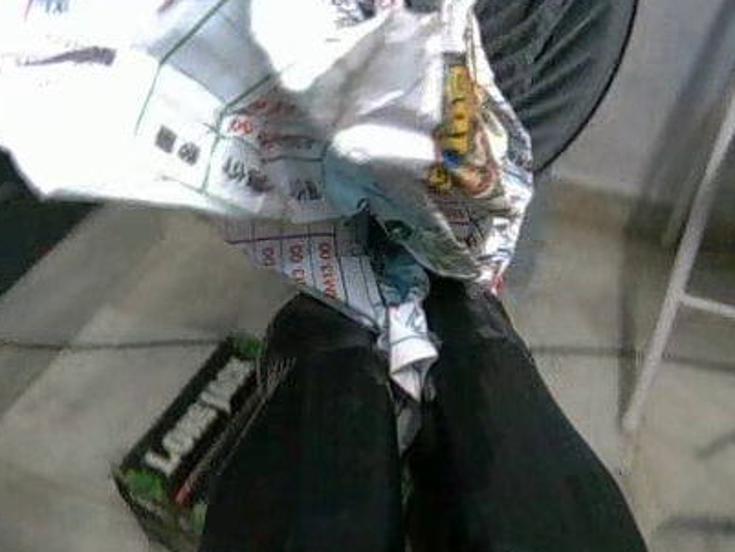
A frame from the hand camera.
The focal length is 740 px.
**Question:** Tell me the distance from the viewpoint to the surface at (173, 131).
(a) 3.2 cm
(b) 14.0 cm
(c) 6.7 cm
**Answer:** c

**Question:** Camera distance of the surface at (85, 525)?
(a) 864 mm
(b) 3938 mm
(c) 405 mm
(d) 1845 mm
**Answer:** a

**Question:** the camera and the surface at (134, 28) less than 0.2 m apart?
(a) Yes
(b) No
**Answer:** a

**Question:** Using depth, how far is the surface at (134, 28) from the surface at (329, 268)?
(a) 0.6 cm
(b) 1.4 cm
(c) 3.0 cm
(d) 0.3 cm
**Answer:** c

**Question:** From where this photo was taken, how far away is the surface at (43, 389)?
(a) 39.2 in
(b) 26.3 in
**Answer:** a

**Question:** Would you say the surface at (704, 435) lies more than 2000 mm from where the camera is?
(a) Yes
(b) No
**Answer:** b

